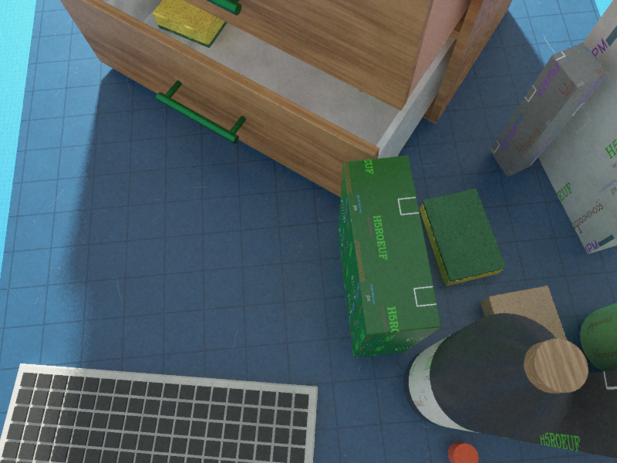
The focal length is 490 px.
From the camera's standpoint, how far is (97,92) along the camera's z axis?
72.9cm

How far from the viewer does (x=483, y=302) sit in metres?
0.592

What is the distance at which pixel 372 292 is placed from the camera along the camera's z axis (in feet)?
1.339

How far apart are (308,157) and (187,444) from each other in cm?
35.9

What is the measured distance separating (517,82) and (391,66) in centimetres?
35.2

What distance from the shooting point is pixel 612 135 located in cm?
51.9

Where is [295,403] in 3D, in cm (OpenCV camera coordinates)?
(-1.5, 19.6, 55.7)

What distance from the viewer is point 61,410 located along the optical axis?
565 millimetres

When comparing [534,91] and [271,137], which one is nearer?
[534,91]

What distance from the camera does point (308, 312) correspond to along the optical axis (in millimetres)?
608

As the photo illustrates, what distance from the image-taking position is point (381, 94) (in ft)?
1.619

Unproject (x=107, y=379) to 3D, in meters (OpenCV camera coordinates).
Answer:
(-0.235, 0.173, 0.573)

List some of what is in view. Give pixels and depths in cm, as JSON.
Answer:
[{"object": "cap", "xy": [462, 453], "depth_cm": 52.5}, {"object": "sponge", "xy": [461, 237], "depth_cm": 60.4}, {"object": "keyboard", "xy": [154, 419], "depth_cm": 55.6}, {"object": "box", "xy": [384, 258], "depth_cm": 41.8}]

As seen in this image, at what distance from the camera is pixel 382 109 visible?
0.685 meters

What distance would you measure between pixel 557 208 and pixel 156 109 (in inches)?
22.56

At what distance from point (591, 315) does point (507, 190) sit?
0.184m

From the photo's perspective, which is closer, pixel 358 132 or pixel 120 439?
pixel 120 439

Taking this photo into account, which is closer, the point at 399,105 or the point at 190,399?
the point at 399,105
